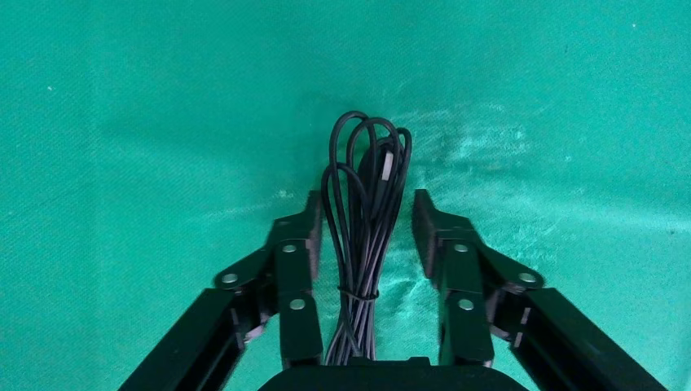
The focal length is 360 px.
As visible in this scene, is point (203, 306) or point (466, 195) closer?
point (203, 306)

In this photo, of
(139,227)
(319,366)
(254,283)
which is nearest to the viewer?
(319,366)

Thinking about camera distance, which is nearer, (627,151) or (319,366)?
(319,366)

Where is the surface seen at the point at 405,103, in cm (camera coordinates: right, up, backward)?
(2.5, 4.2, -15.5)

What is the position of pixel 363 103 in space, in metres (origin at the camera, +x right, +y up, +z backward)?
(0.007, 0.042, -0.154)

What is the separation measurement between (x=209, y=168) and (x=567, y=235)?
170 mm

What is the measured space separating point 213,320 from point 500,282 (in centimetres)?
8.5

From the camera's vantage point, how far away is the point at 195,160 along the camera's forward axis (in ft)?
0.500

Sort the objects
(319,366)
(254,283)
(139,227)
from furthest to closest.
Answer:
1. (139,227)
2. (254,283)
3. (319,366)

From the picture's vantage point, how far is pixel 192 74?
14.4 centimetres

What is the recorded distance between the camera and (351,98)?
0.154 meters

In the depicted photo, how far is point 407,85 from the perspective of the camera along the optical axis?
0.154 metres

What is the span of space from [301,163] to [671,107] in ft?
0.560

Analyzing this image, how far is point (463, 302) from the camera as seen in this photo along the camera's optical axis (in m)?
0.100

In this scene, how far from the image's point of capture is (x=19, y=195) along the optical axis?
148 millimetres

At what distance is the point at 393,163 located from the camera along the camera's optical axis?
0.506ft

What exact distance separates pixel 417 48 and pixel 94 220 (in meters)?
0.158

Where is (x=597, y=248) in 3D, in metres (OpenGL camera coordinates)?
(0.123, -0.024, -0.174)

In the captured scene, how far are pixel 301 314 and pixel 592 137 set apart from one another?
0.153m

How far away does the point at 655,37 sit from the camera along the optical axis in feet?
0.504

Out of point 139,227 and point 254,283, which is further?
point 139,227

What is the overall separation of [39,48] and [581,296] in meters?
0.265

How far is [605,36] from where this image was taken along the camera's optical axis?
0.499 feet
